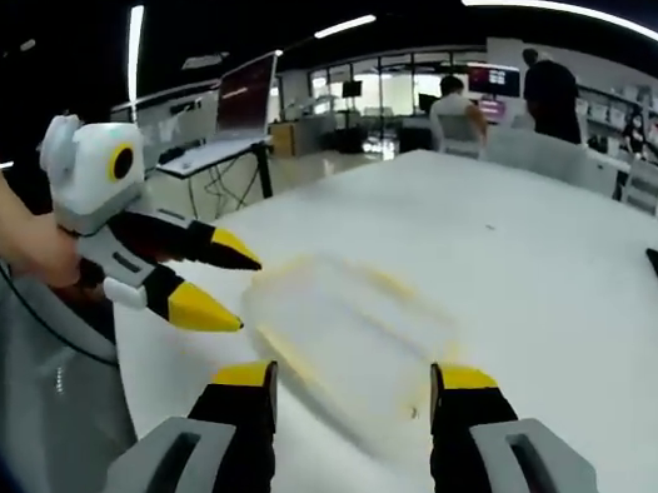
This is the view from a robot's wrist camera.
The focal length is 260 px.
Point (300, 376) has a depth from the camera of 222 mm.
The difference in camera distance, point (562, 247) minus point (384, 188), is -311 mm.
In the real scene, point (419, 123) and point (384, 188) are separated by 4063 mm, point to point.
